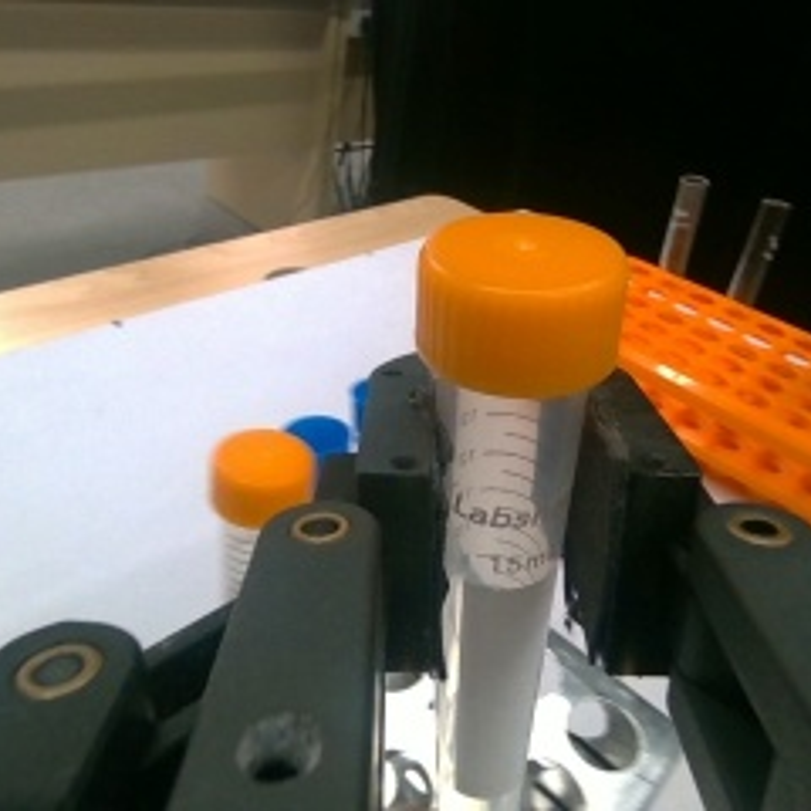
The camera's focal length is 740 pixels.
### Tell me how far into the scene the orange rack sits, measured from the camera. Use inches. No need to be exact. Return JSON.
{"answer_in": 14}

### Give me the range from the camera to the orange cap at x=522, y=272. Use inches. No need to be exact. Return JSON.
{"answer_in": 3}

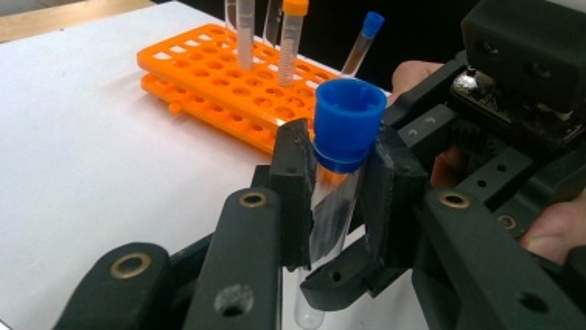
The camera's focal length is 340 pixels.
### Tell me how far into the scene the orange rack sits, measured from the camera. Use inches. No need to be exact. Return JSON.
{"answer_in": 12}

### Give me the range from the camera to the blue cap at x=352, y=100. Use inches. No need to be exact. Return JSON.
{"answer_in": 4}

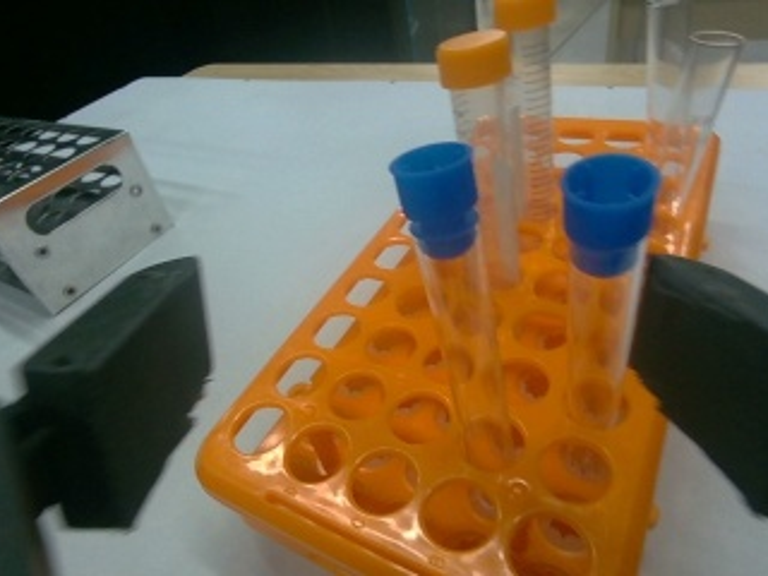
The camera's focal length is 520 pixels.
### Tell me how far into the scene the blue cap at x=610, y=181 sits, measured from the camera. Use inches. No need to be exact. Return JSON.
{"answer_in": 4}

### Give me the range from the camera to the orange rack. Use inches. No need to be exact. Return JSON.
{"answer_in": 6}

